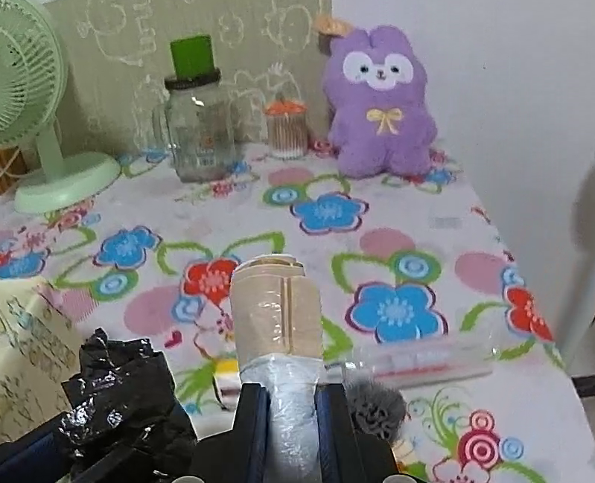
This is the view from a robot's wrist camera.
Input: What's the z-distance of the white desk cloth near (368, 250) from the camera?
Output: 43.4 centimeters.
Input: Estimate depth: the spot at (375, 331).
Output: 34.2 centimeters.
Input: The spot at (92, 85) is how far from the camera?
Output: 66.4 centimeters.
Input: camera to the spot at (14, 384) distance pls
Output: 20.4 centimeters.
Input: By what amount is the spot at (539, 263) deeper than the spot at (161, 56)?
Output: 16.7 centimeters.
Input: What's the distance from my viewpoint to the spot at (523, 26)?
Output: 58.6 centimeters.
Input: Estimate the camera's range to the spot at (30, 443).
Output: 10.2 centimeters.
